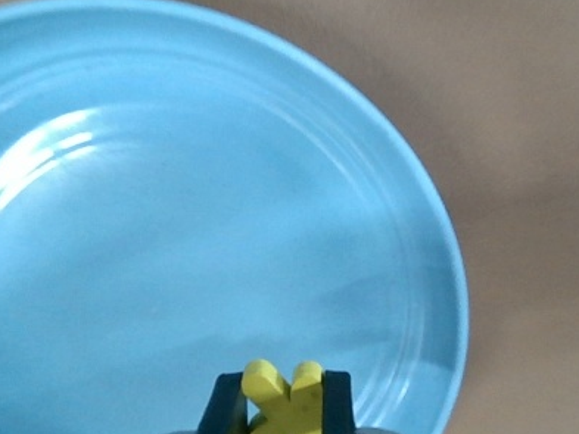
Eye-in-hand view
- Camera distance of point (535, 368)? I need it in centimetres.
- 19.9 centimetres
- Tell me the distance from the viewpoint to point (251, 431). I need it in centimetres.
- 15.3 centimetres
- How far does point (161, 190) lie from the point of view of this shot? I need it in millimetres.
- 176 millimetres
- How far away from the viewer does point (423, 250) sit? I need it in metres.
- 0.168 metres
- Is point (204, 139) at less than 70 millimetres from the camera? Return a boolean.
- false
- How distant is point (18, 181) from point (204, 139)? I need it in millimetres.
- 58 millimetres
